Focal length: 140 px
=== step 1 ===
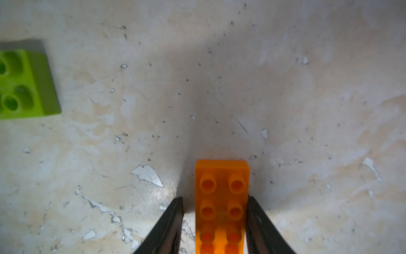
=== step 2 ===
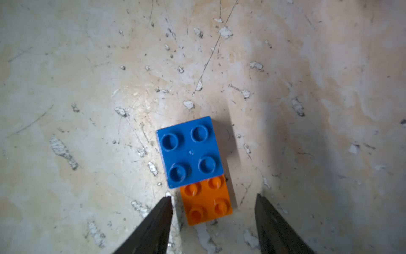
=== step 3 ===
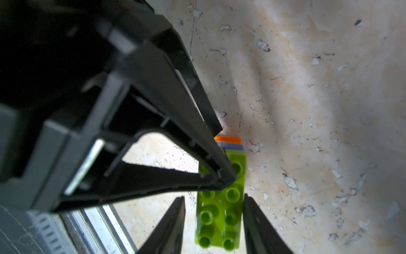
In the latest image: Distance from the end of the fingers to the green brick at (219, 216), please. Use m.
0.009m

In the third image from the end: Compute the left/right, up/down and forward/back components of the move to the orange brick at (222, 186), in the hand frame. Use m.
right: 0.007m, up: 0.026m, back: 0.009m

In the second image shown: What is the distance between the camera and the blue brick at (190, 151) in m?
0.086m

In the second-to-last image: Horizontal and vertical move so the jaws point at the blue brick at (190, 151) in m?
left: 0.011m, up: 0.035m

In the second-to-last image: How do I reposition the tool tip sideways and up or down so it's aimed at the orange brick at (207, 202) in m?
left: 0.001m, up: 0.004m

